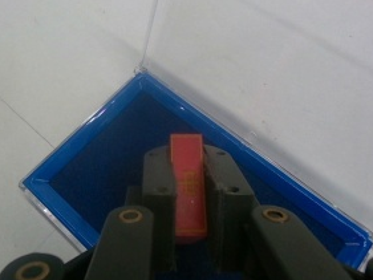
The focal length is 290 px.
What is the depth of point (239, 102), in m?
0.164
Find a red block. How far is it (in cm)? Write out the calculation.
Location: (188, 188)
Opposite edges: (186, 134), (190, 240)
Size in the image = sqrt((190 - 186)**2 + (240 - 134)**2) = 106 px
Actual size ~ 3.6 cm
Depth = focal length * actual size / size in the image = 290 * 3.6 / 106 = 9.8 cm
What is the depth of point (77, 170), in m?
0.135
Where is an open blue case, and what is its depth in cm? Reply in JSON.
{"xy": [97, 159], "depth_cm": 13.7}
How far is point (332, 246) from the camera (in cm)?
12.1
